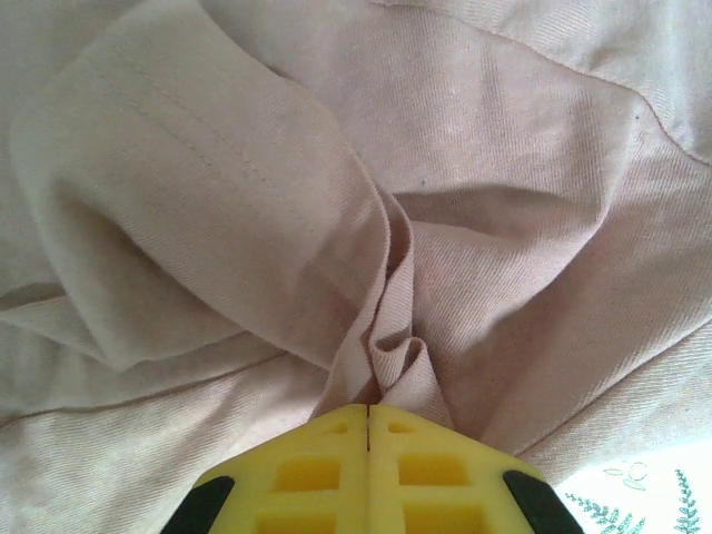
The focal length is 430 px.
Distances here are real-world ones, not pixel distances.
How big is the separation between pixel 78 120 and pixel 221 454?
0.090m

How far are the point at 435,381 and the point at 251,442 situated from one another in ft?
0.178

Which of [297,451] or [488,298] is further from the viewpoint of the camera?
[488,298]

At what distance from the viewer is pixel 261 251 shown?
102 millimetres

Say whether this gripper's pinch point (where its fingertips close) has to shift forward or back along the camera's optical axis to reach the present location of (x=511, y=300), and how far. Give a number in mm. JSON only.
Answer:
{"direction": "forward", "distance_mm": 17}

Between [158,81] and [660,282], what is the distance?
133 mm

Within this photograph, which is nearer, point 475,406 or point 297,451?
point 297,451

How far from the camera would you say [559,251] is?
109 millimetres

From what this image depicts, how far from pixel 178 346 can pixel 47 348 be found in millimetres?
36

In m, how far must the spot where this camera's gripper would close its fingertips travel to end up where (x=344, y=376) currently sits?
0.012

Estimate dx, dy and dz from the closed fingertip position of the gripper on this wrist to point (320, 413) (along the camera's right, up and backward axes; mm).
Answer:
(-10, 3, 0)

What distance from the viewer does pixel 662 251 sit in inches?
4.63

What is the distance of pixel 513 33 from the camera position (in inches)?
4.19

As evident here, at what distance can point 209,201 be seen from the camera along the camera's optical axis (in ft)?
0.322

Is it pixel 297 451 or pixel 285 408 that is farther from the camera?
pixel 285 408

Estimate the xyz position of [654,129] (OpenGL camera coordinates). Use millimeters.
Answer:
(80, 37, -116)

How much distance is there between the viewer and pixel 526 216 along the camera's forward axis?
0.365ft

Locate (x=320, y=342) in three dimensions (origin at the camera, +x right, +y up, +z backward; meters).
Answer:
(-0.010, -0.018, -0.107)

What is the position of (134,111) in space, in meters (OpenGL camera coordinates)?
(-0.049, 0.034, -0.094)

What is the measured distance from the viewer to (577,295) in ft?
0.394

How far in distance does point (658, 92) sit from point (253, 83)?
0.342 ft

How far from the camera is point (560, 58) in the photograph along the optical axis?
0.357 feet

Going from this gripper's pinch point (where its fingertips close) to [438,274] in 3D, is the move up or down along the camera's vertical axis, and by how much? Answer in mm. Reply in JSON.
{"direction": "up", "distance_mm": 33}

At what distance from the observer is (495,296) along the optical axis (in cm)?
10.8

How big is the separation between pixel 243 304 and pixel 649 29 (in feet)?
0.411
